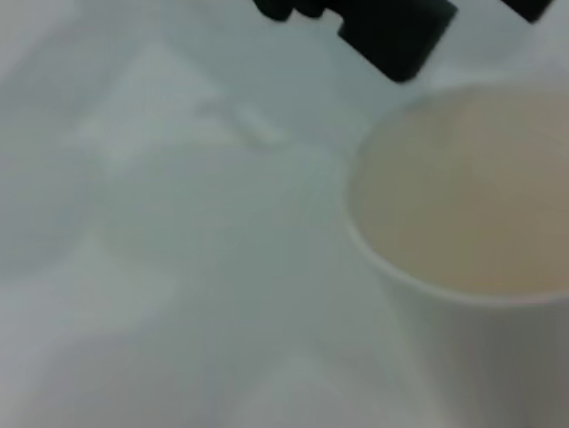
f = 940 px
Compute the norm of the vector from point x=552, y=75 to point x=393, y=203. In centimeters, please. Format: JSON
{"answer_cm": 15.6}
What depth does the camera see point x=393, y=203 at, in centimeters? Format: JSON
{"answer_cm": 23.7}
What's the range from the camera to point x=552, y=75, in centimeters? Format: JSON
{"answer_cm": 36.4}
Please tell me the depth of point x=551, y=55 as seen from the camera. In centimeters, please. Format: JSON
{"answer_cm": 37.2}
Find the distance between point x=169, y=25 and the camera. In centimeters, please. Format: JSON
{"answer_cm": 44.8}
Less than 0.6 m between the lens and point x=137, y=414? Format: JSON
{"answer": true}
